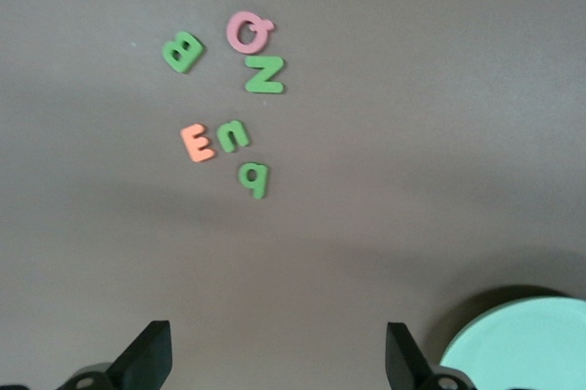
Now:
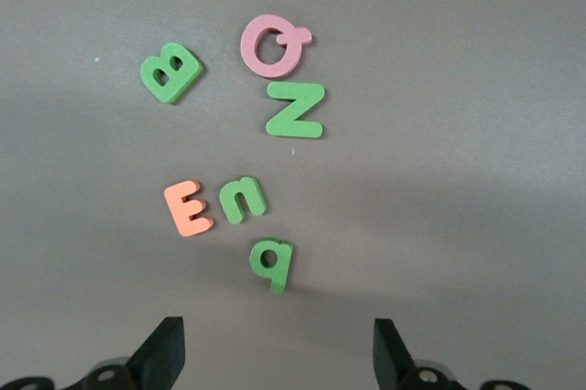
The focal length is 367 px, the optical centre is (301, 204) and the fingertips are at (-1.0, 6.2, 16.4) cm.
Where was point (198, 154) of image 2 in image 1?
[202, 106]
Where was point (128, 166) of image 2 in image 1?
[156, 116]
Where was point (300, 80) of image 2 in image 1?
[267, 54]
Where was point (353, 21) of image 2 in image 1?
[300, 13]
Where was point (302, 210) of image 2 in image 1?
[273, 142]
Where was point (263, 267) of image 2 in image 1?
[248, 181]
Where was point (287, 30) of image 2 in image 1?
[257, 21]
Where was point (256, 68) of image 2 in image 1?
[238, 47]
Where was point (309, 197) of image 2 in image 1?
[276, 133]
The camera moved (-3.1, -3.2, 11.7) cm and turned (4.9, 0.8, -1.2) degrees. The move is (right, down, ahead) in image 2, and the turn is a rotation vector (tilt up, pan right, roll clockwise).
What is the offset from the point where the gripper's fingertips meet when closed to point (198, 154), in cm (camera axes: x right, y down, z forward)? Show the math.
In image 1: (202, 106)
Lens distortion: small
With the camera's turn undone = (202, 106) rotated by (-4.9, -0.8, 1.2) degrees = (200, 137)
Shift in y = 137 - 154 = -17 px
Pixels from centre = 137 - 204 = -67 px
Depth = (focal length × move down - pixels from centre × move ahead) / shift = (367 × (-3.2) - (-67) × 11.7) / (-17) = (-1174.4 - (-783.9)) / (-17) = -390.5 / (-17) = 23.0 cm
Right of the camera = (x - centre x) × depth / focal length = (198 - 301) × 23.0 / 367 = -6.5 cm
Down from the camera = (y - centre y) × depth / focal length = (154 - 204) × 23.0 / 367 = -3.1 cm
From the fingertips = (right, down, depth) - fingertips = (-6.5, -3.1, 23.0) - (-1.0, 6.2, 16.4) = (-5.5, -9.3, 6.6) cm
Between the fingers? no
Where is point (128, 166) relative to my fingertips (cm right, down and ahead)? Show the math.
In image 1: (156, 116)
Lens distortion: small
With the camera's turn undone = (156, 116) rotated by (-4.9, -0.8, 1.2) degrees = (154, 145)
Shift in x = 154 - 128 = 26 px
Pixels from centre = 154 - 301 = -147 px
Depth = (focal length × move right - pixels from centre × move ahead) / shift = (367 × (-3.1) - (-147) × 11.7) / 26 = (-1137.7 - (-1719.9)) / 26 = 582.2 / 26 = 22.4 cm
Right of the camera = (x - centre x) × depth / focal length = (128 - 301) × 22.4 / 367 = -10.6 cm
Down from the camera = (y - centre y) × depth / focal length = (166 - 204) × 22.4 / 367 = -2.3 cm
From the fingertips = (right, down, depth) - fingertips = (-10.6, -2.3, 22.4) - (-1.0, 6.2, 16.4) = (-9.6, -8.5, 6.0) cm
Between the fingers? no
